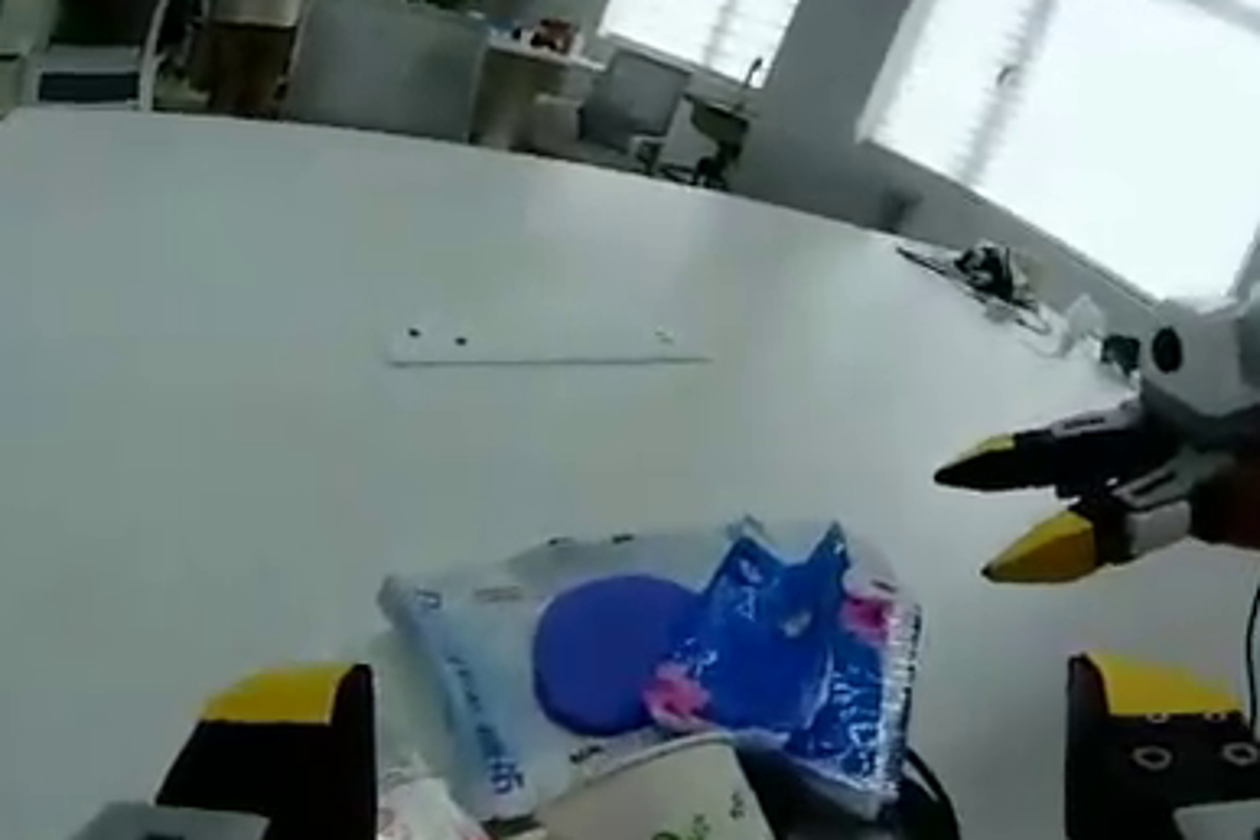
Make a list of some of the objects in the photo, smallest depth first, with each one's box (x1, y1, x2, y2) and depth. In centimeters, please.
- wet wipes package: [381, 518, 921, 820], 25.8 cm
- blue plastic wrapper: [645, 524, 921, 817], 26.5 cm
- office chair: [658, 98, 749, 192], 301.7 cm
- office chair: [521, 49, 690, 173], 301.9 cm

